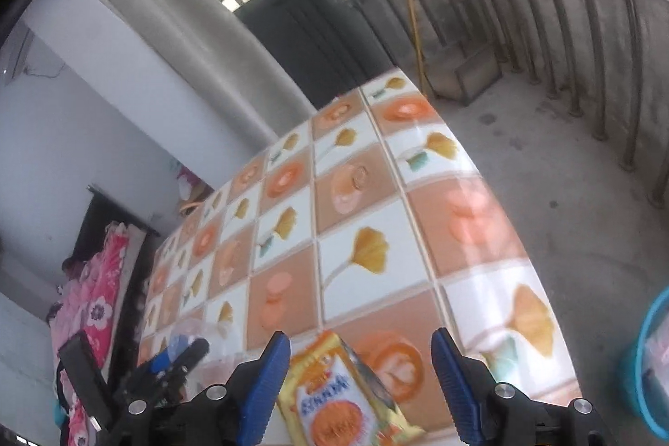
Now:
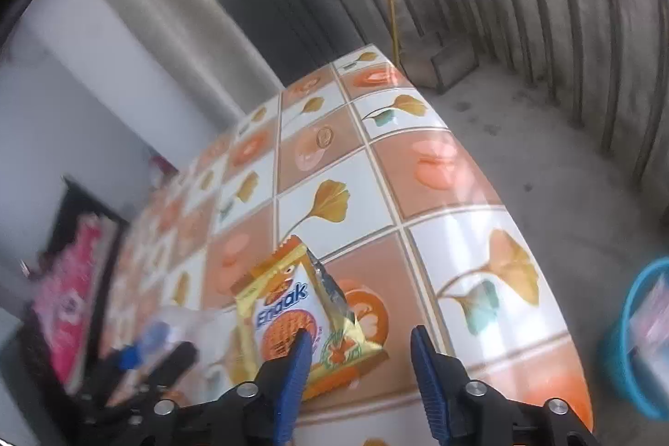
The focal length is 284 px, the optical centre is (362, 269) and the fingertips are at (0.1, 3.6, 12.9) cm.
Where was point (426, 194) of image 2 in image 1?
[459, 251]
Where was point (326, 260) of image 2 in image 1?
[367, 313]
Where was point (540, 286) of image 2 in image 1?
[555, 338]
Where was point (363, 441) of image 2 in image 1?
out of view
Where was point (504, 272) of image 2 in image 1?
[525, 328]
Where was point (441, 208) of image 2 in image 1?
[472, 266]
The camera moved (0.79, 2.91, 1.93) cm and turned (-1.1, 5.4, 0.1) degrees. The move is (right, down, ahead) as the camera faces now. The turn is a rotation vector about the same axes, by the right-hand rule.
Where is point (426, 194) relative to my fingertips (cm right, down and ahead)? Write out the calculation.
Match in image 1: (459, 251)
Lens distortion: small
Corrected for the turn = (459, 251) rotated by (1.1, -5.4, -0.1) degrees = (430, 246)
Shift in y = 246 - 194 = 52 px
Pixels from centre = 246 - 269 = -23 px
Depth = (focal length * move down - pixels from centre * move ahead) / shift = (284 * 2.91 - (-23) * 1.93) / 52 = (826.44 - (-44.39)) / 52 = 870.83 / 52 = 16.7 cm
Right of the camera ~ 3.9 cm
Down from the camera ~ -4.5 cm
Offset = (right, down, depth) - fingertips = (3.9, -4.5, 16.7) - (0.1, 3.6, 12.9) = (3.8, -8.1, 3.8) cm
Between the fingers? no
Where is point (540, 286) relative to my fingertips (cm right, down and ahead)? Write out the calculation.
Match in image 1: (555, 338)
Lens distortion: too large to triangulate
Depth by eye ~ 12.3 cm
Right of the camera ~ 9.0 cm
Down from the camera ~ 0.9 cm
Offset = (right, down, depth) - fingertips = (9.0, 0.9, 12.3) - (0.1, 3.6, 12.9) = (8.9, -2.7, -0.6) cm
Between the fingers? no
